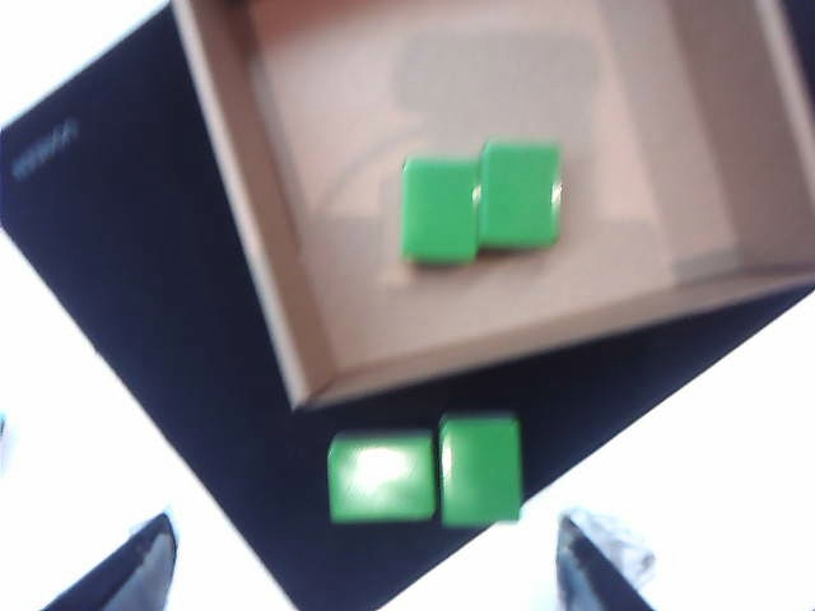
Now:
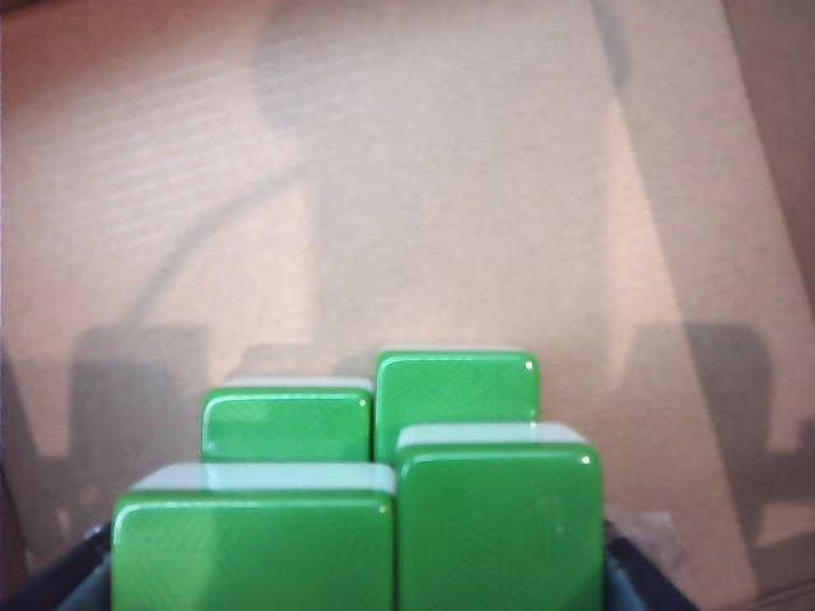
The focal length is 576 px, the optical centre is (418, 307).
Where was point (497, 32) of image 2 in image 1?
out of view
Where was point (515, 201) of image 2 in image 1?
[557, 75]
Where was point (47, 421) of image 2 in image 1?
[318, 184]
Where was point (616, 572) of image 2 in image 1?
on the gripper
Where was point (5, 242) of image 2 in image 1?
[300, 93]
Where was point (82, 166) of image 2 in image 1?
[338, 55]
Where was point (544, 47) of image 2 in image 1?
out of view
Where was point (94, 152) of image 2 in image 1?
[345, 48]
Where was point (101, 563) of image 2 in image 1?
on the gripper
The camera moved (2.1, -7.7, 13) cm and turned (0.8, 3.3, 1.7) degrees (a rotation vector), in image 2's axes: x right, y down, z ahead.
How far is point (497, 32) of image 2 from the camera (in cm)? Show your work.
Match in image 1: out of view, so can't triangulate
Estimated depth ~ 13.3 cm
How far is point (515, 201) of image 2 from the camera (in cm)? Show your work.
Match in image 1: (557, 75)
Lens distortion: small
With the camera's turn undone = (557, 75) rotated by (-0.8, -3.3, -1.7) degrees = (515, 83)
Disparity in y = 83 - 201 = -118 px
Pixels from centre = 83 - 307 = -224 px
Depth = (focal length * move down - pixels from centre * move ahead) / disparity = (576 * (-7.7) - (-224) * 13) / (-118) = (-4435.2 - (-2912)) / (-118) = -1523.2 / (-118) = 12.9 cm
